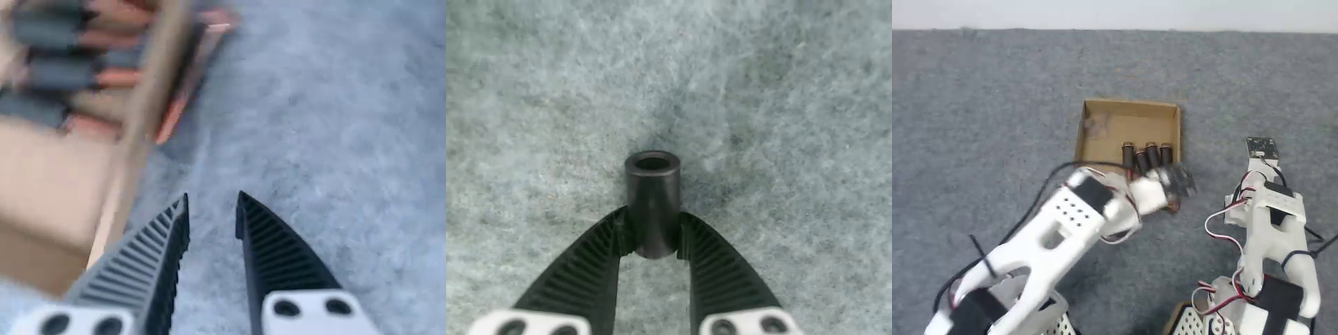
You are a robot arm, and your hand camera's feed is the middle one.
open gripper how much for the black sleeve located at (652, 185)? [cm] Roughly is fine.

2 cm.

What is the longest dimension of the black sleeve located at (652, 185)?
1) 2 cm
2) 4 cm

2) 4 cm

